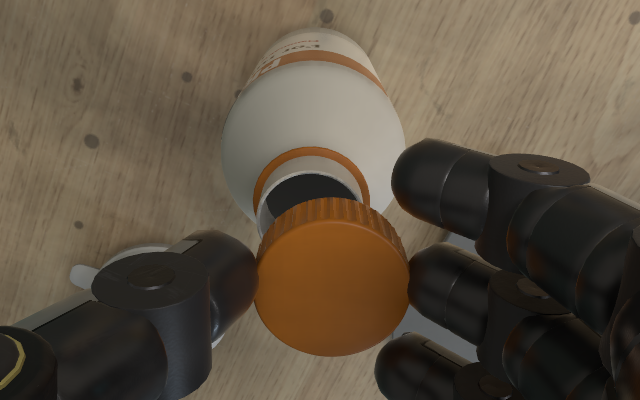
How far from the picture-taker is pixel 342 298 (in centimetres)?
15.4

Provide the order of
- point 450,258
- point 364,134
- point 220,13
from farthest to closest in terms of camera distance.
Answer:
point 220,13 > point 364,134 > point 450,258

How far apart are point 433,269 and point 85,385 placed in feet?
0.285

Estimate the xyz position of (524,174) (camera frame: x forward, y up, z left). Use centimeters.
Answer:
(11.9, 0.5, -4.3)

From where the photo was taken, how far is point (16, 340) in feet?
0.333

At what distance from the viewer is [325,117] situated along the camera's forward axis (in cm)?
22.3

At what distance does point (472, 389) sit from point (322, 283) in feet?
0.156

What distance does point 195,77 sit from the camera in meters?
0.398

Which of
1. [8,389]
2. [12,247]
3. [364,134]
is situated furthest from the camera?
[12,247]

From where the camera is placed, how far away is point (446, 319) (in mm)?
145

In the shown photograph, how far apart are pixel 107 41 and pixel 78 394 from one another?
0.338m

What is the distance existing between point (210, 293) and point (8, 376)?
0.049 metres

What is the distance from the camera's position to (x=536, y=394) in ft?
0.385

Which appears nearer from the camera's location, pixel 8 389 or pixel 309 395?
pixel 8 389

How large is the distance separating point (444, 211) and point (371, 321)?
0.043 meters

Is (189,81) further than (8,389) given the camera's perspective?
Yes

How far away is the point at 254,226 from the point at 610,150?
27.5 centimetres

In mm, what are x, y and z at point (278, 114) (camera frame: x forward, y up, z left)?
(227, 34, 17)

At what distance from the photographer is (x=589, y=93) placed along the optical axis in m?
0.403

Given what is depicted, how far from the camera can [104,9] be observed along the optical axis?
38.1 centimetres

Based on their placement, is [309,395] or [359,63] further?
[309,395]

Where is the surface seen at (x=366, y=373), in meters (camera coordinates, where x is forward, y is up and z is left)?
(0.500, -0.154, -0.041)

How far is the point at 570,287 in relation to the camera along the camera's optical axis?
3.99 inches
